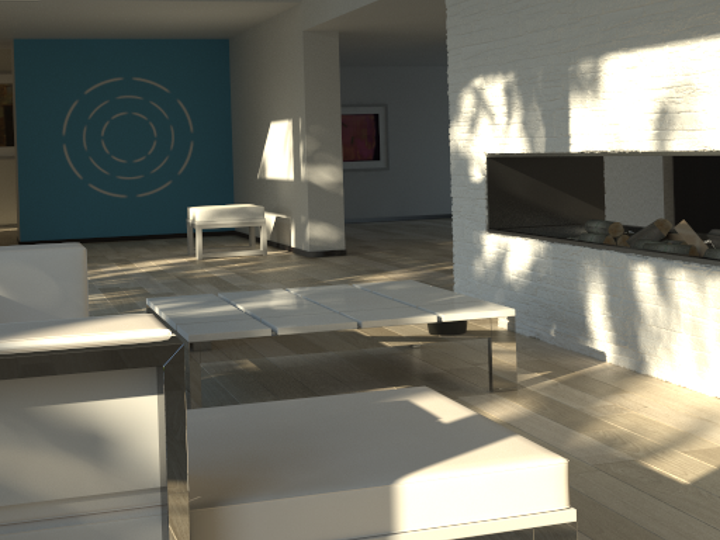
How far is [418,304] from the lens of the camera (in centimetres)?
495

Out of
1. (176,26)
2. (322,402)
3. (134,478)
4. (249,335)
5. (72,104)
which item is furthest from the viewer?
(72,104)

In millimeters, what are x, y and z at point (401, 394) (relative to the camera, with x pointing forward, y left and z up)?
(2850, -95, -279)

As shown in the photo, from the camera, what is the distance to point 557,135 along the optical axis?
5.54 meters

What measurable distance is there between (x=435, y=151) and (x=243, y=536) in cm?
1394

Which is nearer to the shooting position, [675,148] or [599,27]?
[675,148]

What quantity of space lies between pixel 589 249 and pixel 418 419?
2.89 metres

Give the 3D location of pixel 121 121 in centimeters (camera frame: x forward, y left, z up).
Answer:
(1365, 258, 162)

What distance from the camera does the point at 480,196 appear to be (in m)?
6.48

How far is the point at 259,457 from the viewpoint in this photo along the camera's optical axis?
2.33 m

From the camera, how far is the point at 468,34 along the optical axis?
6517mm

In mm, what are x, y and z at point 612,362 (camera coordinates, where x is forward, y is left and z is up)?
(5178, -1049, -382)

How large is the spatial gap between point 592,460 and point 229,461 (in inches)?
64.6

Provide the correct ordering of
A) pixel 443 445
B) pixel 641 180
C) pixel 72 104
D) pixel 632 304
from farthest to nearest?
pixel 72 104, pixel 641 180, pixel 632 304, pixel 443 445

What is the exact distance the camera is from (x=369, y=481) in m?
2.14

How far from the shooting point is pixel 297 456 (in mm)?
2327

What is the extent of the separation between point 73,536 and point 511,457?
752 mm

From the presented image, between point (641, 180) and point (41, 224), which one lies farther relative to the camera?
point (41, 224)

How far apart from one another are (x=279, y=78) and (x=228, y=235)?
2966 mm

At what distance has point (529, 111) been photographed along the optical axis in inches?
230

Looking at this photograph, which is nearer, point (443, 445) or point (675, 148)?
point (443, 445)

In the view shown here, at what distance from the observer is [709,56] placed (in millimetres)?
4306

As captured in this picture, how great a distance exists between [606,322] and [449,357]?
2.37 ft
